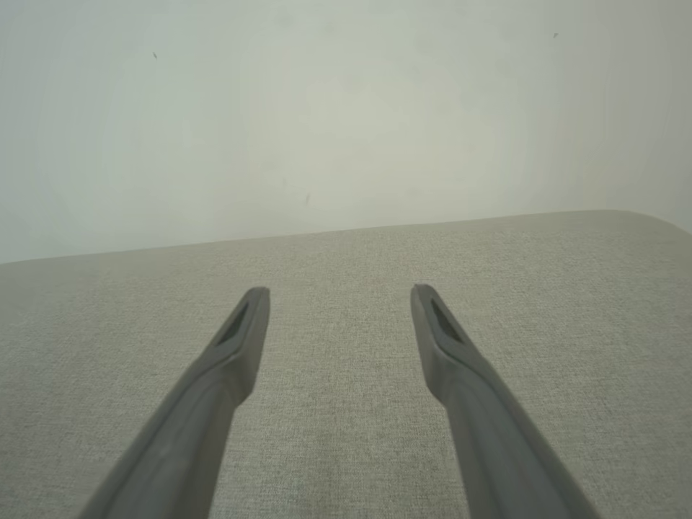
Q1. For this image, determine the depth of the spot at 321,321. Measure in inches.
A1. 11.3 inches

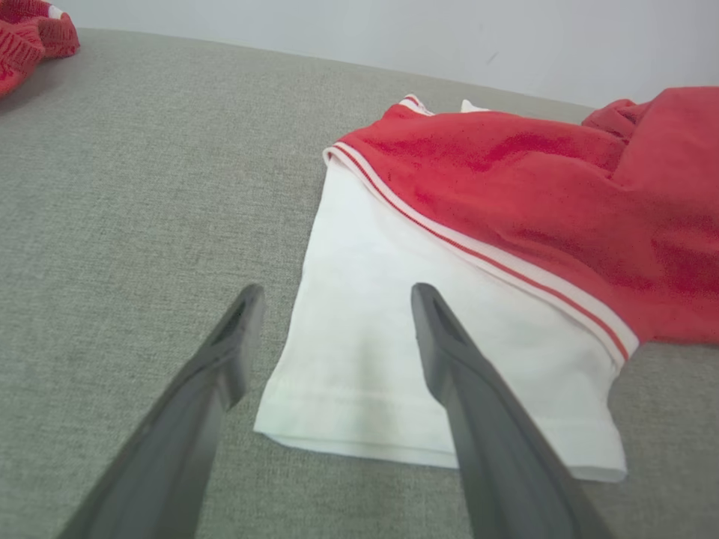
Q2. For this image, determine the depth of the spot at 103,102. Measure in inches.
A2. 9.2 inches

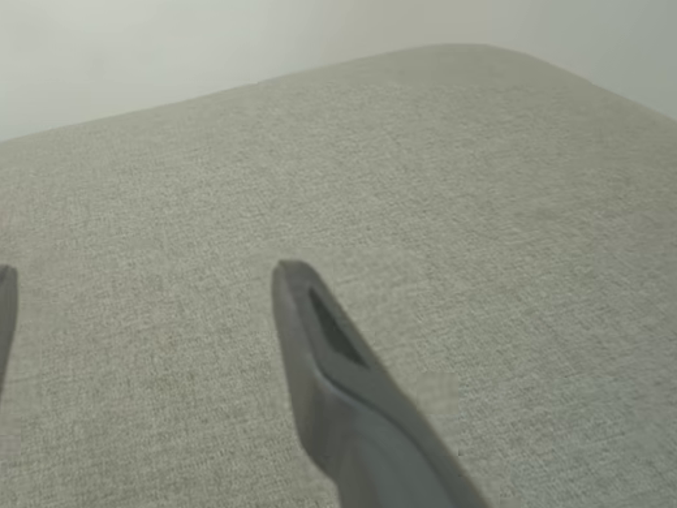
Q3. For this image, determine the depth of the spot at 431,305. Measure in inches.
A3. 9.9 inches

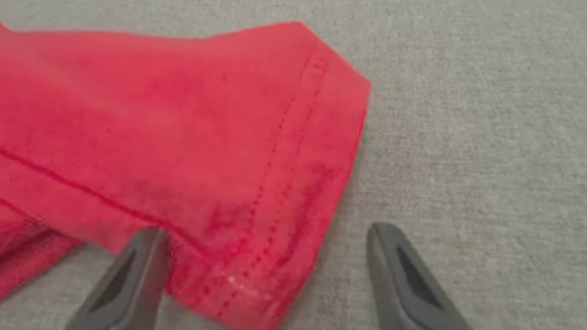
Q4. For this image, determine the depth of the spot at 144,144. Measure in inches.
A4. 4.5 inches

